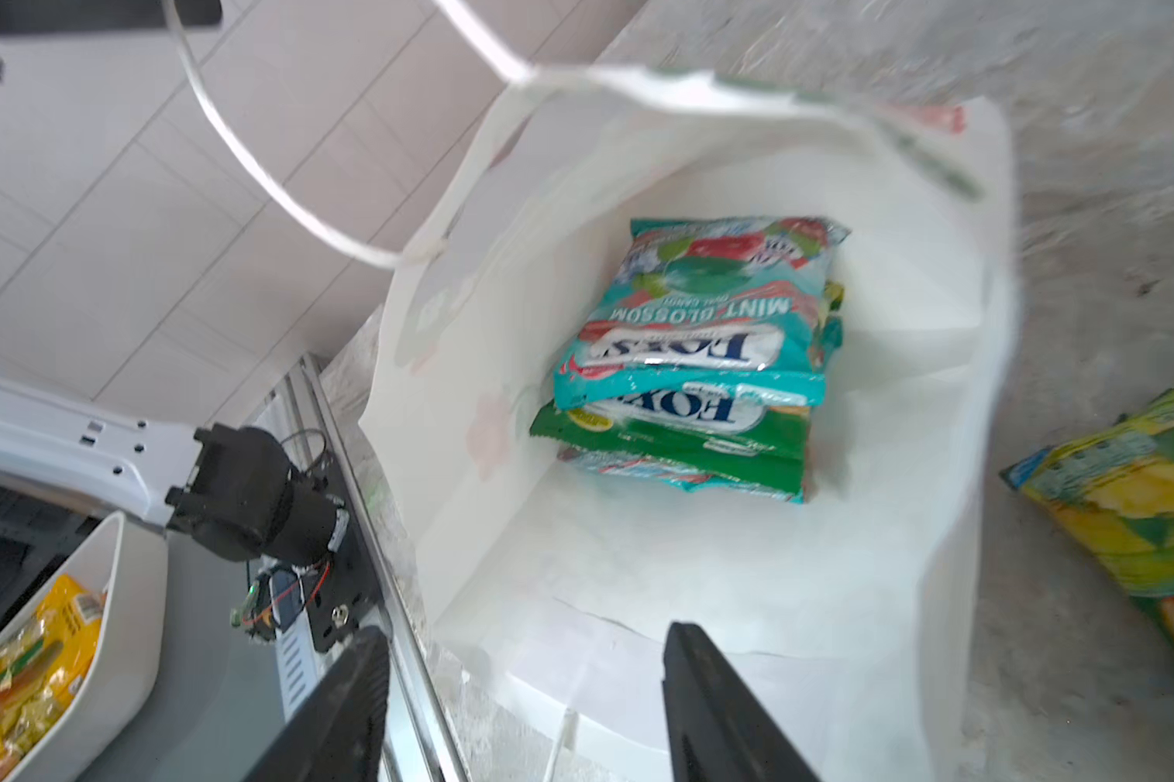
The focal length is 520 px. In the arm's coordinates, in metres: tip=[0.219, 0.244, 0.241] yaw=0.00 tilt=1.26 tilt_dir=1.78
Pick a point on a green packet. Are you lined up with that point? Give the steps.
Green packet: pixel (600, 461)
Where the gripper would land if lowered vertically: (787, 771)
Gap right in the picture ~ -0.048 m
Gap up in the picture ~ 0.133 m
Picture right, in the arm's axes = (cos(yaw), sin(yaw)) = (cos(0.00), sin(0.00)) = (1.000, 0.000)
Picture up, in the arm's axes = (-sin(yaw), cos(yaw)) = (0.000, 1.000)
Move = gap right * picture right + gap up * picture up = -0.048 * (1.000, 0.000) + 0.133 * (0.000, 1.000) = (-0.048, 0.133) m
Target = tip + move = (0.219, 0.244) + (-0.048, 0.133) = (0.171, 0.377) m
Length of the move = sqrt((-0.048)**2 + 0.133**2) = 0.141 m
Lined up (within 0.02 m)? 0.141 >= 0.02, so no
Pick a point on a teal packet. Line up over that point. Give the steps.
Teal packet: pixel (709, 316)
Where the gripper would land if lowered vertically: (787, 771)
Gap right in the picture ~ 0.036 m (as if seen from straight overhead; perspective puts the point's pixel left of the landing spot)
Gap up in the picture ~ 0.175 m
Picture right, in the arm's axes = (cos(yaw), sin(yaw)) = (cos(0.00), sin(0.00)) = (1.000, 0.000)
Picture up, in the arm's axes = (-sin(yaw), cos(yaw)) = (0.000, 1.000)
Move = gap right * picture right + gap up * picture up = 0.036 * (1.000, 0.000) + 0.175 * (0.000, 1.000) = (0.036, 0.175) m
Target = tip + move = (0.219, 0.244) + (0.036, 0.175) = (0.255, 0.419) m
Length of the move = sqrt(0.036**2 + 0.175**2) = 0.179 m
Lined up already (within 0.02 m)? 0.179 >= 0.02, so no
